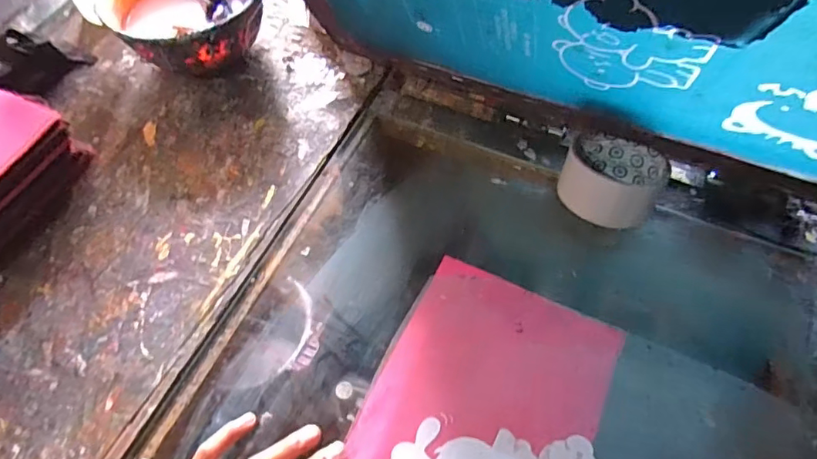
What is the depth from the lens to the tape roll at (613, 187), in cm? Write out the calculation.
Edge pixels: (563, 163), (658, 196)
Actual size parallel to the image plane: about 9.1 cm
Apparent size = sqrt((658 - 563)^2 + (196 - 163)^2) = 101 px
Focal length: about 530 px
Depth = focal length * actual size / apparent size = 530 * 9.1 / 101 = 47.8 cm
